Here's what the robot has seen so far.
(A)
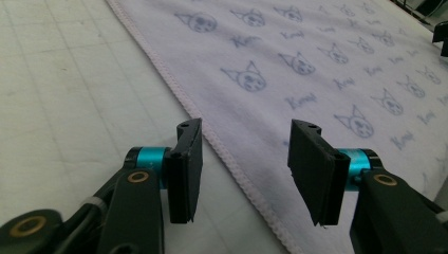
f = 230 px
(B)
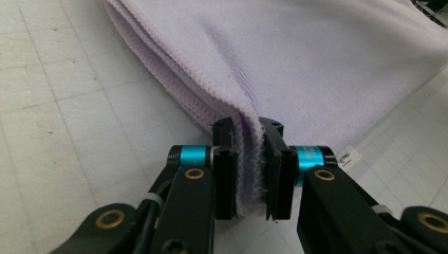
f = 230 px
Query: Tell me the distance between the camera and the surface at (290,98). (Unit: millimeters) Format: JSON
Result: {"estimate_mm": 141}
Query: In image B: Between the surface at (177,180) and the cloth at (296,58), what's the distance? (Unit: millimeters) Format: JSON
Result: {"estimate_mm": 139}
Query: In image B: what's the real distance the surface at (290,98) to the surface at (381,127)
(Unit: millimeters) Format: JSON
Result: {"estimate_mm": 80}
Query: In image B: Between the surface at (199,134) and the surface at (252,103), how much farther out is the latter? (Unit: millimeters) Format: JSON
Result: {"estimate_mm": 23}
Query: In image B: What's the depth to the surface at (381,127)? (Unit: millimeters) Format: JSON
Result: {"estimate_mm": 167}
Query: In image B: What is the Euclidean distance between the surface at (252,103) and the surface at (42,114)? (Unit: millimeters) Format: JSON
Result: {"estimate_mm": 97}
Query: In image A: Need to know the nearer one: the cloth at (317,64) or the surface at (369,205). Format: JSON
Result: {"estimate": "surface at (369,205)"}
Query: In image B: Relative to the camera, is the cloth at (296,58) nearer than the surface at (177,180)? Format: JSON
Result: {"estimate": false}
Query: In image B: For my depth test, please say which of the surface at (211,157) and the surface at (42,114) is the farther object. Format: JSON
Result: {"estimate": "surface at (42,114)"}
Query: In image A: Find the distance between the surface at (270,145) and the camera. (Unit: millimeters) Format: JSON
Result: {"estimate_mm": 128}
